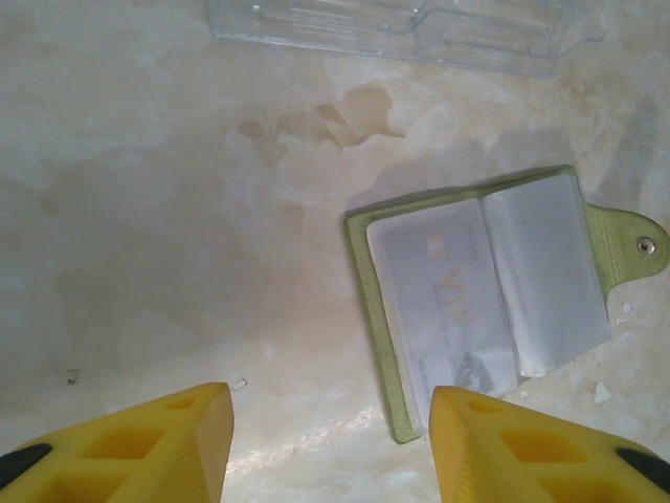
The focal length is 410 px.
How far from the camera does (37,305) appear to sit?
135 millimetres

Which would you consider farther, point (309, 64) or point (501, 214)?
point (501, 214)

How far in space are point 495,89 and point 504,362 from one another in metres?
0.144

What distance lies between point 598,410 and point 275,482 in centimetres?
19.7

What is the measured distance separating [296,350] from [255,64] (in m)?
0.120

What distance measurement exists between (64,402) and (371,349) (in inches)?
4.64

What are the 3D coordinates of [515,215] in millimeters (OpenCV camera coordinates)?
(95, -20, 207)

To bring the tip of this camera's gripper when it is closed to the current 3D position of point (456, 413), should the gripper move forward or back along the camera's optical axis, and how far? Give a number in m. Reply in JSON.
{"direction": "back", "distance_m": 0.018}

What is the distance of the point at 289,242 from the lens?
0.172 metres

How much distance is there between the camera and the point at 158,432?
0.070 metres

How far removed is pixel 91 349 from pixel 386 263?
0.118 meters

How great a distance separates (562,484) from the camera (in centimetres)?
5.8

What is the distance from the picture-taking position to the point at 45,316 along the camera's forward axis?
0.447ft

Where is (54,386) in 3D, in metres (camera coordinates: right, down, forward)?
(-0.091, 0.044, 0.136)

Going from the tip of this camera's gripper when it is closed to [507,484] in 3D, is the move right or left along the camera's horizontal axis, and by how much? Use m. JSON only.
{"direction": "right", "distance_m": 0.024}

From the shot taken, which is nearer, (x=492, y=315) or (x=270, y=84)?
(x=270, y=84)

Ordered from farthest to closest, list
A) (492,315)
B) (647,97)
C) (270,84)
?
1. (647,97)
2. (492,315)
3. (270,84)

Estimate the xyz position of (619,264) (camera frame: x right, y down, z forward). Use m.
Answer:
(0.174, 0.006, 0.244)

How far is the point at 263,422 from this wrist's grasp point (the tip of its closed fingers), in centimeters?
8.1

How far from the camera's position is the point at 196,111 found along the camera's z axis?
16.0 cm

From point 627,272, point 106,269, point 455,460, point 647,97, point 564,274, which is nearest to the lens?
point 455,460

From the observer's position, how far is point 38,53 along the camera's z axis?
0.458ft

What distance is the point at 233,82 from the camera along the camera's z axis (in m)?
0.166

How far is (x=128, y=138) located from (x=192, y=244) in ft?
0.146

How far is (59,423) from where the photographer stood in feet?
0.446

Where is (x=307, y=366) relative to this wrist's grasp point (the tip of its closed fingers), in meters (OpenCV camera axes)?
(-0.009, 0.012, 0.078)

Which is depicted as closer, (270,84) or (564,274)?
(270,84)
